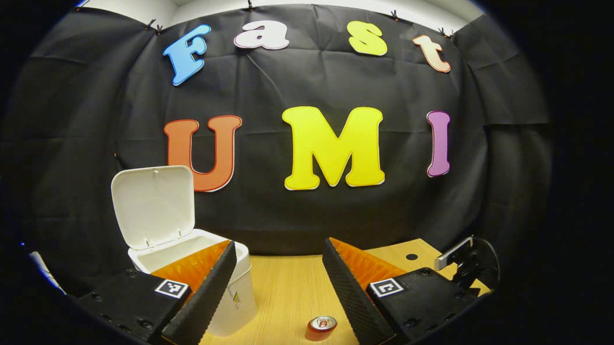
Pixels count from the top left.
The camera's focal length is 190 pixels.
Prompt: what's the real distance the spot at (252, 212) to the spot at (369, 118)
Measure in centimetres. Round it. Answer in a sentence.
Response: As the crow flies, the spot at (252, 212) to the spot at (369, 118) is 52 cm.

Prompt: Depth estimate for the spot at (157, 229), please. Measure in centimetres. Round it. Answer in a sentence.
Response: Measured from the camera, the spot at (157, 229) is 27 cm away.

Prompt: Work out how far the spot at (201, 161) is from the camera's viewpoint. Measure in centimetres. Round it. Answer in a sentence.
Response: Looking through the camera, the spot at (201, 161) is about 54 cm away.

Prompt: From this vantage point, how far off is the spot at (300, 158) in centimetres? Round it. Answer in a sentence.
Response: The depth at the spot at (300, 158) is 57 cm.

